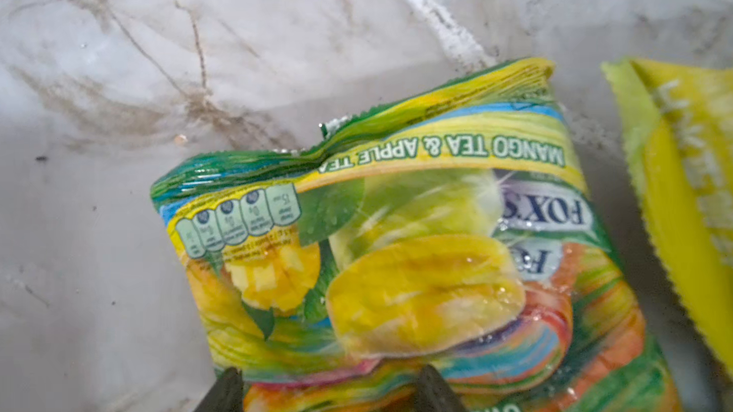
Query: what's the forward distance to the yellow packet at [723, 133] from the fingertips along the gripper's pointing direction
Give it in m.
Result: approximately 0.017 m
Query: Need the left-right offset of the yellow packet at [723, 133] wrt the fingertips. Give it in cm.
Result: right: 9.4 cm
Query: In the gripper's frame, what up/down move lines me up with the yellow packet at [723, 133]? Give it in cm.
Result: up: 6.3 cm
